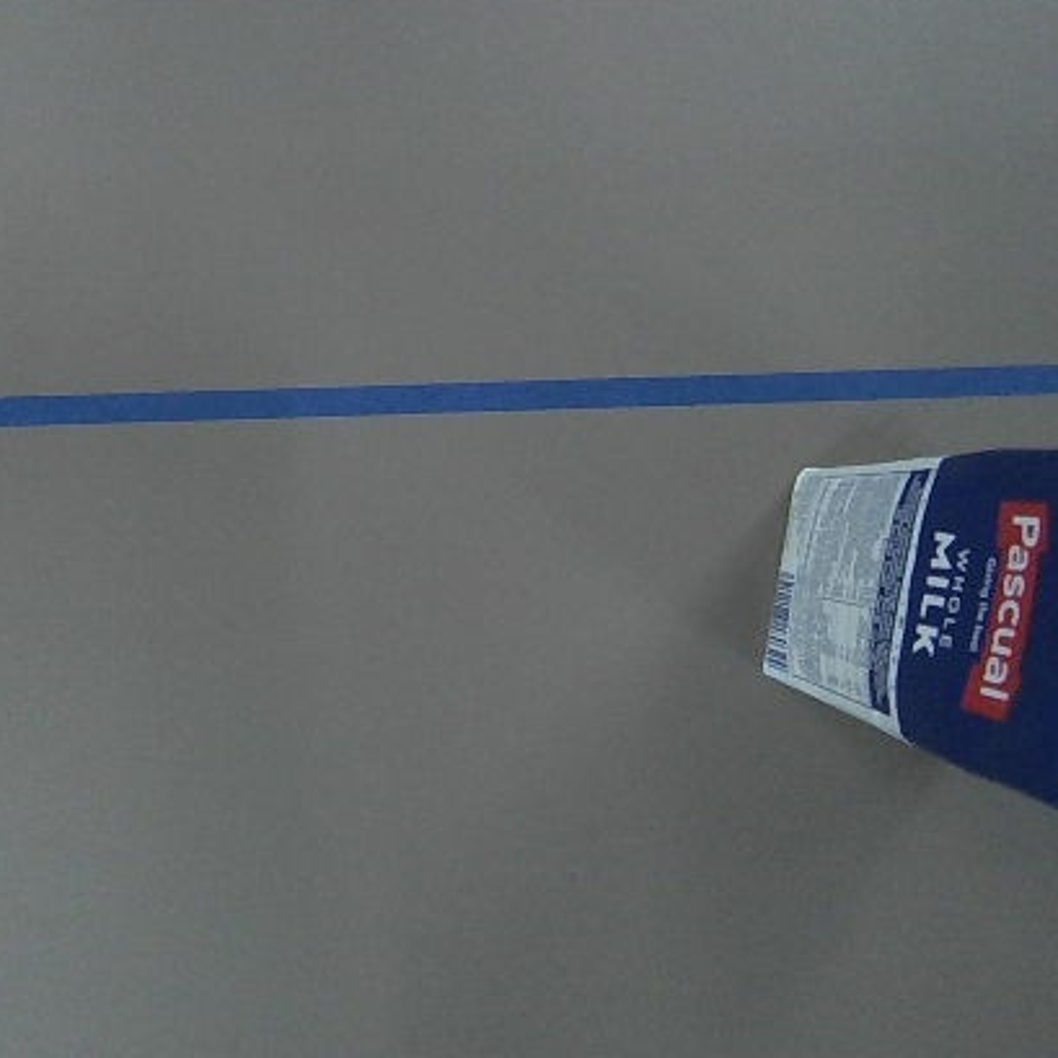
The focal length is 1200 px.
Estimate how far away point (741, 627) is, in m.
0.406
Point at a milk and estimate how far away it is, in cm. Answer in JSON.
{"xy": [1010, 632], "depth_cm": 25.8}
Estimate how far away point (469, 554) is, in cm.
40.7
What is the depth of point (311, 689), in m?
0.405
